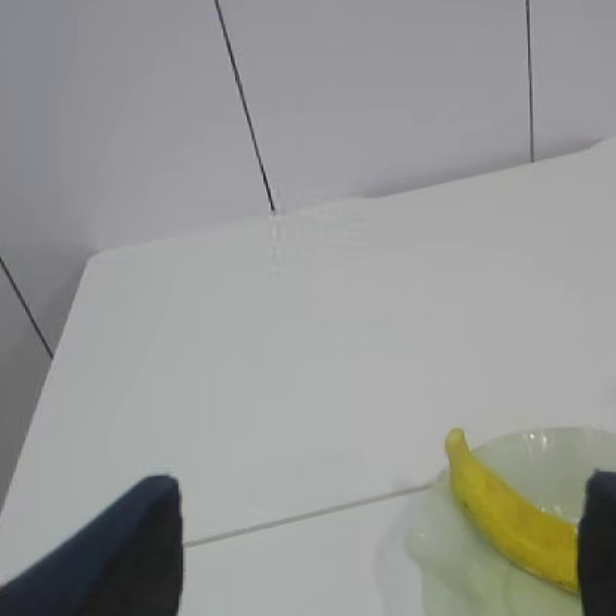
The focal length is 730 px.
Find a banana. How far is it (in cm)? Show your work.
Location: (537, 542)
Endpoints: (489, 541), (525, 499)
Span in pixels = √((525 − 489)² + (541 − 499)²) = 55 px
Real span ≈ 4.0 cm
Depth = focal length × real span / span in pixels = 730 × 4.0 / 55 = 53.1 cm
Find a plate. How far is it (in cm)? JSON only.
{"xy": [485, 603], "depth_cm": 51.3}
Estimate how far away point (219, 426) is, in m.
0.732
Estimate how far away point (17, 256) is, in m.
1.102
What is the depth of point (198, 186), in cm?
107.5
